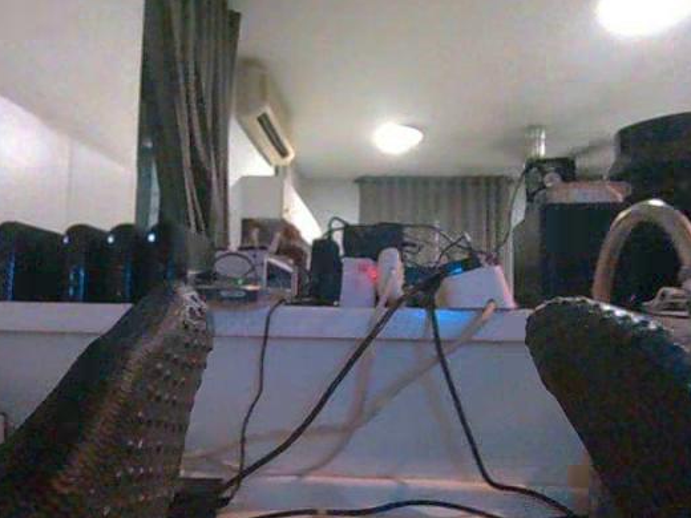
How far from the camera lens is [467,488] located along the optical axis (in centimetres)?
58.5

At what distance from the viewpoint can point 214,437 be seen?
1.995ft

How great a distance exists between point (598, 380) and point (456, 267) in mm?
533

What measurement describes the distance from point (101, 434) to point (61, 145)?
116.3cm

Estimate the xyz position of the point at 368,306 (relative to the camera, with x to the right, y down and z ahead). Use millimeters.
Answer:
(27, 57, 651)

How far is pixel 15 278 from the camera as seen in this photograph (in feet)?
2.344

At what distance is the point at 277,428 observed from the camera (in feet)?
1.980

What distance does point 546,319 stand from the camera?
0.334 feet

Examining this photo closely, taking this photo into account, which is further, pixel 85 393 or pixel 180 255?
pixel 180 255

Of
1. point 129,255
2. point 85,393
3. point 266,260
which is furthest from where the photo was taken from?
point 266,260

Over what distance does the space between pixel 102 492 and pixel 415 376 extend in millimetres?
554

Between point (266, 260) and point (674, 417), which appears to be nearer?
point (674, 417)

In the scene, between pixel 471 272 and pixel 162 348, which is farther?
pixel 471 272

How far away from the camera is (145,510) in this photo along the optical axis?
72 mm

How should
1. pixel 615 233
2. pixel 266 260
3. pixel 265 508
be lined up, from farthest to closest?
pixel 266 260, pixel 265 508, pixel 615 233

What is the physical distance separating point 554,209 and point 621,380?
26.32 inches

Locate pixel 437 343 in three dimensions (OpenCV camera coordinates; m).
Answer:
(0.092, 0.085, 0.541)

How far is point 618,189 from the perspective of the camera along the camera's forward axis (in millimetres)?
736

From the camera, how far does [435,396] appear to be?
1.959 feet

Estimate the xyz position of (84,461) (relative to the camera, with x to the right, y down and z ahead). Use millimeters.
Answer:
(-29, 23, 59)

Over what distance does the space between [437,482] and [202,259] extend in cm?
44.8

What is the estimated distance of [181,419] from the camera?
8.6cm

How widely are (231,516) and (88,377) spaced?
1.898 ft
